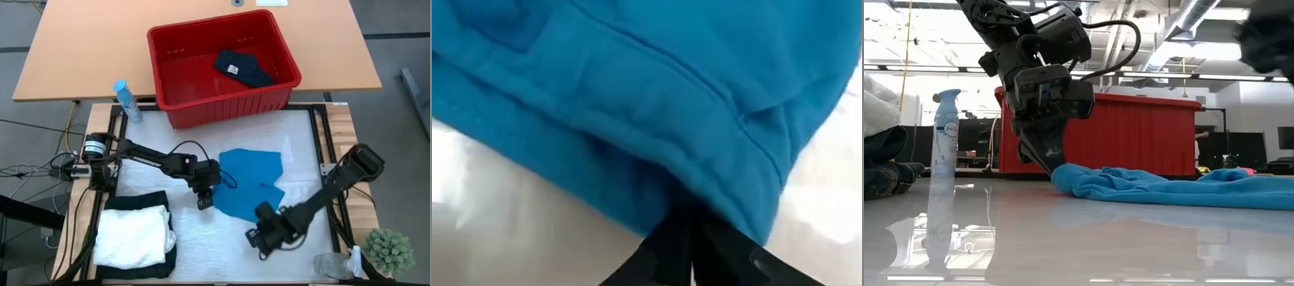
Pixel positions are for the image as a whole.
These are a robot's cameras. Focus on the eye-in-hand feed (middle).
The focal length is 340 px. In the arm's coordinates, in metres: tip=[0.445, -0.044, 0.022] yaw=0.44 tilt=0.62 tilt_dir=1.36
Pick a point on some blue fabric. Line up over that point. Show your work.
Blue fabric: at (636, 89)
Where the gripper would land: (660, 219)
Error right in the image ≈ -0.017 m
Error up in the image ≈ 0.044 m
Image right, in the arm's axes = (cos(yaw), sin(yaw)) = (cos(0.44), sin(0.44)) = (0.905, 0.426)
Image up, in the arm's axes = (-sin(yaw), cos(yaw)) = (-0.426, 0.905)
Move = error right · image right + error up · image up = -0.017 · (0.905, 0.426) + 0.044 · (-0.426, 0.905) = (-0.034, 0.033) m
Target = tip + move = (0.445, -0.044) + (-0.034, 0.033) = (0.411, -0.011) m
Distance to move = √((-0.034)² + 0.033²) = 0.047 m
Lined up before moving (within 0.02 m)? 0.047 ≥ 0.02, so no
